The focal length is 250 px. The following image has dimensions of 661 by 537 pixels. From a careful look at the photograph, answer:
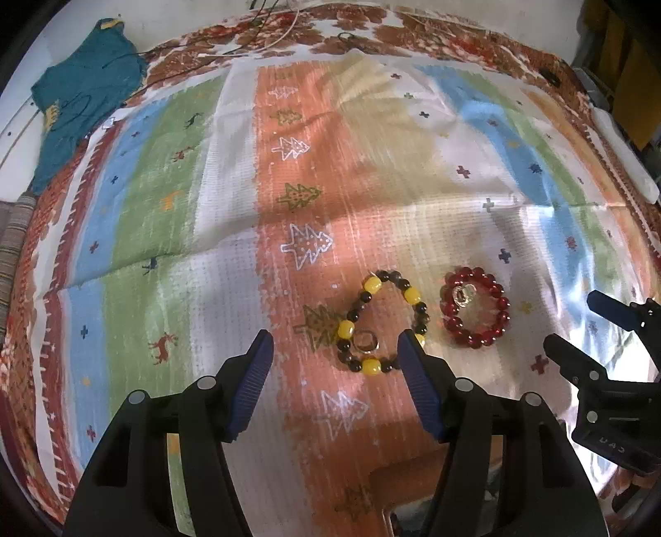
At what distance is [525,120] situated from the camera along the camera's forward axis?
0.332 m

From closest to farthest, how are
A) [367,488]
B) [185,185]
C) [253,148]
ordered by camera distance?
1. [367,488]
2. [185,185]
3. [253,148]

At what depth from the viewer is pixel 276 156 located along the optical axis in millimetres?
254

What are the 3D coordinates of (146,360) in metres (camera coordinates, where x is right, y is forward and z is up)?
(-0.165, 0.168, -0.077)

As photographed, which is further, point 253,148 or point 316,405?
point 253,148

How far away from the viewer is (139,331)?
6.93 inches

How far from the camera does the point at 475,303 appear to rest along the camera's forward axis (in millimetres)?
199

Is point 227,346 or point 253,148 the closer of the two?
point 227,346

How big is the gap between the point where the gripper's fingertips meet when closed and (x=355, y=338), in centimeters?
6.3

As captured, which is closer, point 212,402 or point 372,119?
point 212,402

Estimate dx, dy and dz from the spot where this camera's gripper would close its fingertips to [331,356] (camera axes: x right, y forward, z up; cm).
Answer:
(-0.2, 5.2, -2.8)

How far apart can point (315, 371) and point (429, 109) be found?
370mm

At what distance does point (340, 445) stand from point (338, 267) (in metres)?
0.142

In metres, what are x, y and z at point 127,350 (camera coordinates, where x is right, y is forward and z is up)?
(-0.193, 0.169, -0.073)

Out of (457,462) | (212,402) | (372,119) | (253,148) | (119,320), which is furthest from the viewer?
(372,119)

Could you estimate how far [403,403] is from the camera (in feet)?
0.559

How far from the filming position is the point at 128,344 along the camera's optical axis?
0.171 m

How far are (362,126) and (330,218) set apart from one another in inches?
6.04

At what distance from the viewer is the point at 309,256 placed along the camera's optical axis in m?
0.209

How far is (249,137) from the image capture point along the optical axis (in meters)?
0.264

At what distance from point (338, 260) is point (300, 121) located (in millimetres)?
198

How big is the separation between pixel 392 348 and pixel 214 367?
13.8cm

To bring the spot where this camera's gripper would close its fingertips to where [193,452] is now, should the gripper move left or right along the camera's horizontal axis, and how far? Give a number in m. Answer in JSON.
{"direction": "left", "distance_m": 0.035}

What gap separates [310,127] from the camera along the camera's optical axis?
0.898ft

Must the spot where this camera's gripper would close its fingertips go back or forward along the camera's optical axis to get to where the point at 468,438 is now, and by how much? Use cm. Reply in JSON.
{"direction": "back", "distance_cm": 8.0}

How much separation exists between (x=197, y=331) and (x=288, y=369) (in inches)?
3.16

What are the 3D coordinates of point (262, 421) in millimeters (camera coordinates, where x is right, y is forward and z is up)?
(-53, 155, -108)
